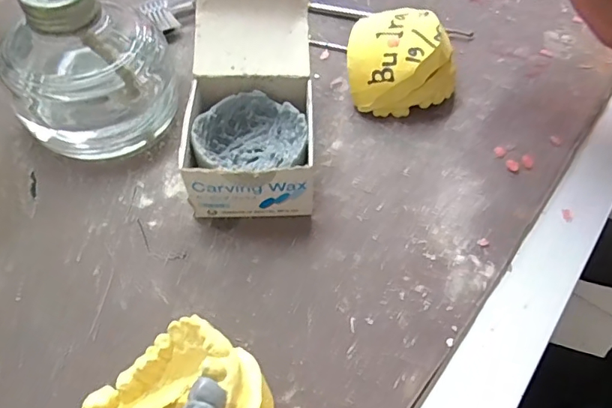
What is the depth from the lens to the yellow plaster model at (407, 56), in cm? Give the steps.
Opposite edges: (401, 8), (400, 117)
True span across the line of sight: about 5.8 cm
Span in the image = sqrt((401 - 400)^2 + (117 - 8)^2) = 109 px
Focal length: about 490 px
Depth = focal length * true span / span in the image = 490 * 5.8 / 109 = 26.1 cm
